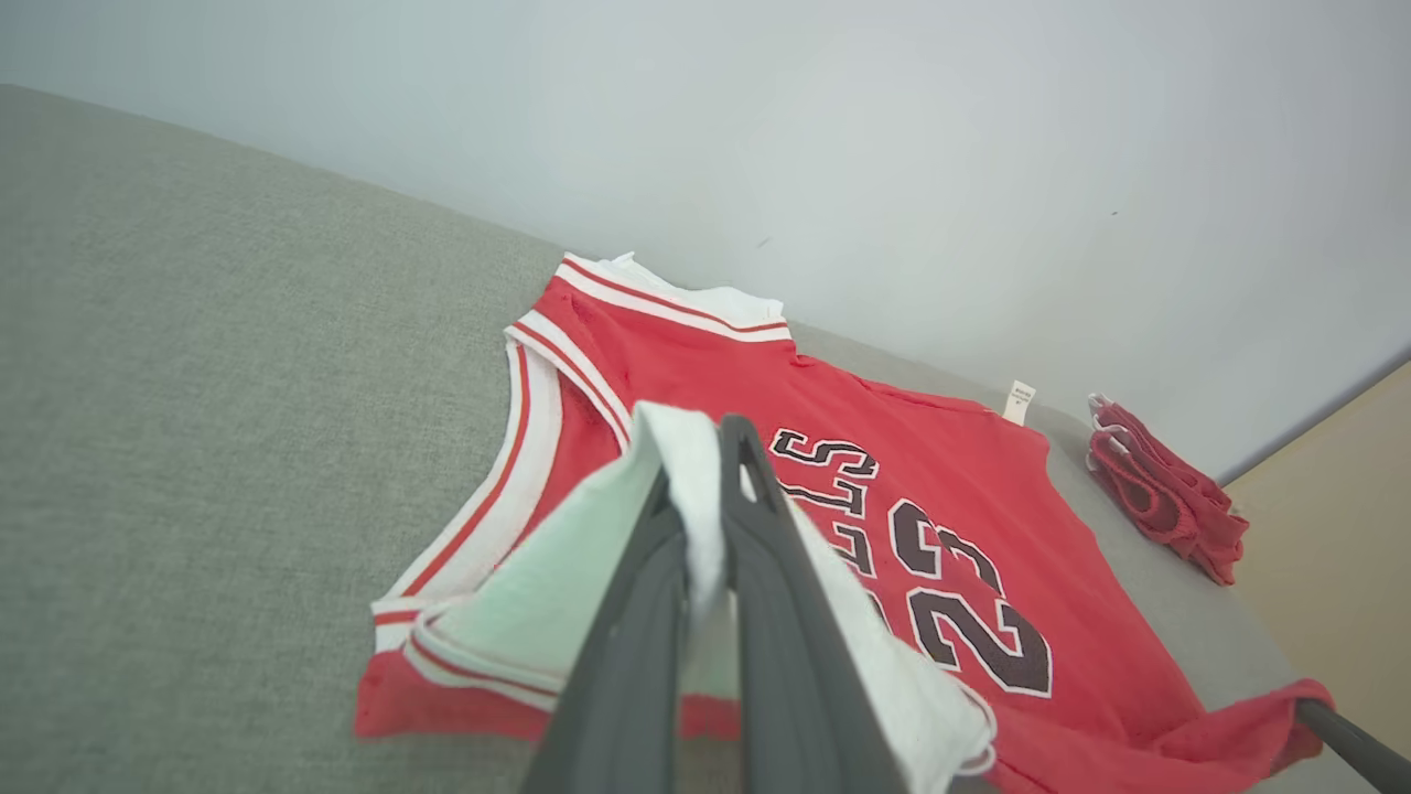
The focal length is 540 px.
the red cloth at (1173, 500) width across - 6.6 cm
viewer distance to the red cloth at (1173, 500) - 44.6 cm
